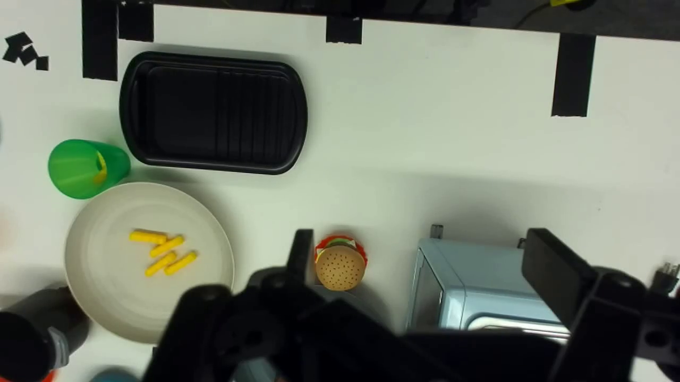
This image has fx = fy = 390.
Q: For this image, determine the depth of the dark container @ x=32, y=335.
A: 51.3 centimetres, roughly.
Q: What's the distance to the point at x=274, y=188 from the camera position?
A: About 58.0 centimetres from the camera.
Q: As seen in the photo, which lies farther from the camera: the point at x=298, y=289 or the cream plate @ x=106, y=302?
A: The cream plate @ x=106, y=302 is more distant.
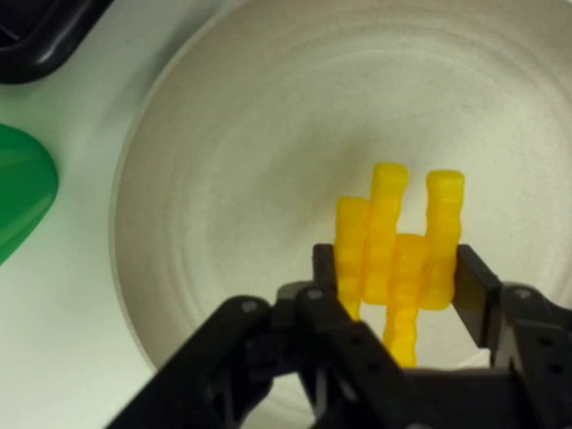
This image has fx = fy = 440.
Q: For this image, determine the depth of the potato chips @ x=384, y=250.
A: 15.8 centimetres, roughly.
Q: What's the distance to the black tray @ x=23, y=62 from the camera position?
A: About 18.1 centimetres from the camera.
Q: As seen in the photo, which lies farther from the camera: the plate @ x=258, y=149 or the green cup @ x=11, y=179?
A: The plate is more distant.
